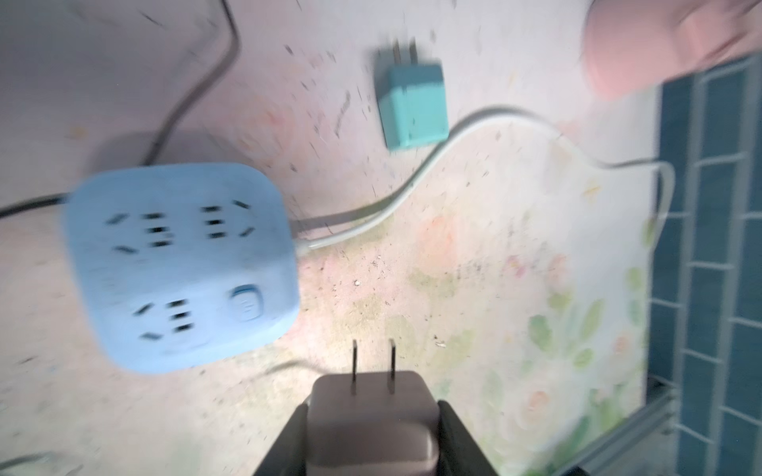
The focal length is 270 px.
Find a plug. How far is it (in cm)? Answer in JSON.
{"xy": [411, 95], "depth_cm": 17.1}
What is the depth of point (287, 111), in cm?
17.0
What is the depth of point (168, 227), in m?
0.131
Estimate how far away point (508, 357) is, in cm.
27.5
